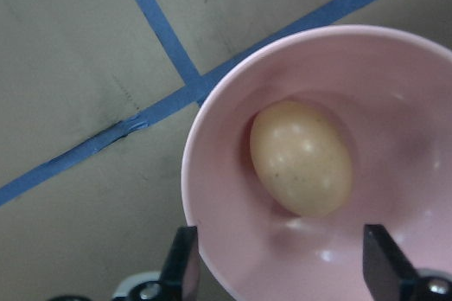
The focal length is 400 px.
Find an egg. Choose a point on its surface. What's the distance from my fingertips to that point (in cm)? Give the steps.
Where the fingertips would meet: pixel (278, 245), depth ≈ 16.0 cm
Egg: pixel (300, 154), depth ≈ 18.3 cm
Forward = object depth - fingertip depth = 18.3 - 16.0 = 2.3 cm
Right of the fingertips ≈ 1.2 cm
Down from the fingertips ≈ -3.3 cm
Distance = √(forward² + right² + down²) = √(2.3² + 1.2² + (-3.3)²) = 4.2 cm
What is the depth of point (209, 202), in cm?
18.3
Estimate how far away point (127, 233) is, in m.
0.247
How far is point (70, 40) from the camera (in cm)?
22.8
